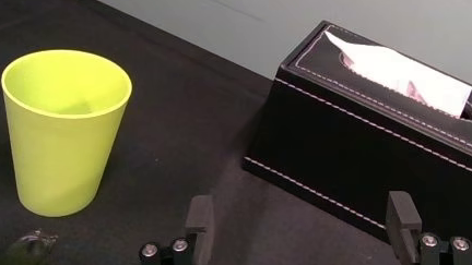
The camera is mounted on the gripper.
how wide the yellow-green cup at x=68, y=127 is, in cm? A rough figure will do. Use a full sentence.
To fit around the yellow-green cup at x=68, y=127, the fingers should spread 5 cm.

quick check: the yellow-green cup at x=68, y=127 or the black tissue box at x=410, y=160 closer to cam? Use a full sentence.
Between the yellow-green cup at x=68, y=127 and the black tissue box at x=410, y=160, the lens is nearest to the yellow-green cup.

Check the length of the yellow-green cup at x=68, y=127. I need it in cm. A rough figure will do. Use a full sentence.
The actual length of the yellow-green cup at x=68, y=127 is close to 10 cm.

